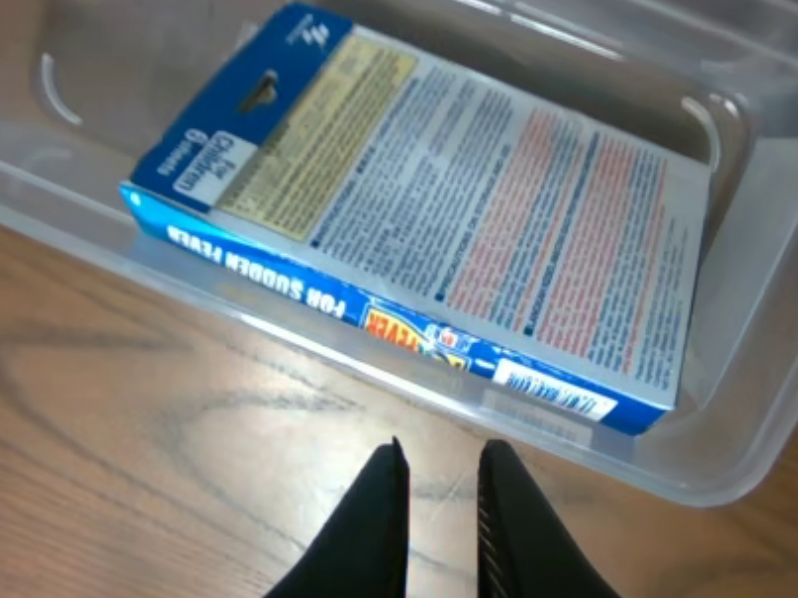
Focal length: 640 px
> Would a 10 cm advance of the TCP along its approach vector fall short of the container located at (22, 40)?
Yes
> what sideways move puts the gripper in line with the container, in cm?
18.4 cm to the left
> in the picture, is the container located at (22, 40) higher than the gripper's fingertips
Yes
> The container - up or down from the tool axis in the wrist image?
Up
